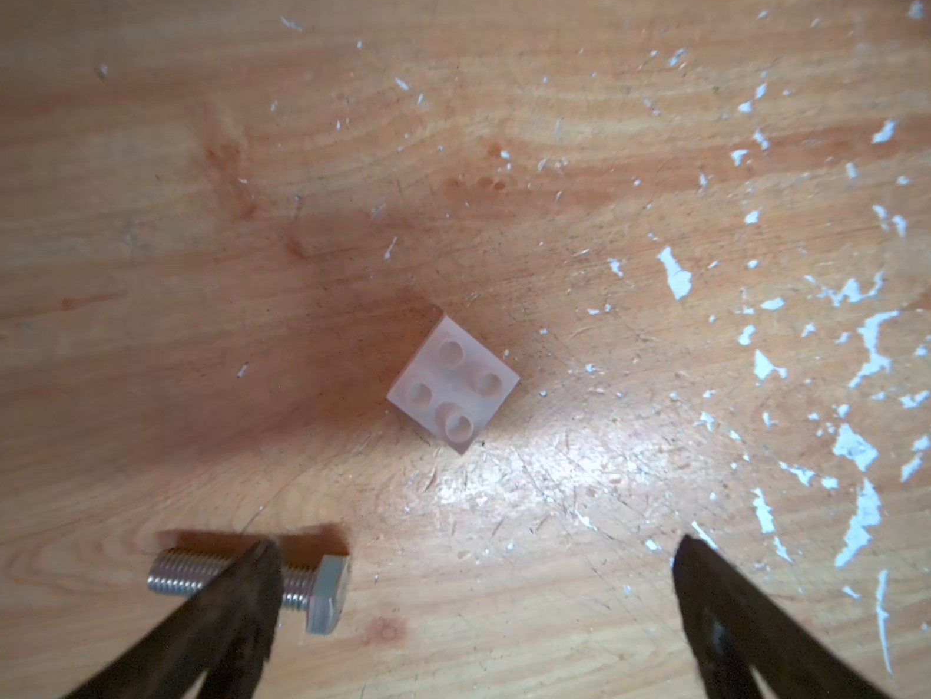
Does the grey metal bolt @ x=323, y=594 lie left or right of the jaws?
The lateral correction needed for the grey metal bolt @ x=323, y=594 is to the left.
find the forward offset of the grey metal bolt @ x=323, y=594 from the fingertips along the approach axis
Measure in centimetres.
Looking down the gripper's axis, the fingertips are behind the grey metal bolt @ x=323, y=594 by 2.0 centimetres.
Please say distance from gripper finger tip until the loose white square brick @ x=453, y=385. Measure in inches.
The gap from the gripper tips to the loose white square brick @ x=453, y=385 is around 2.0 inches.
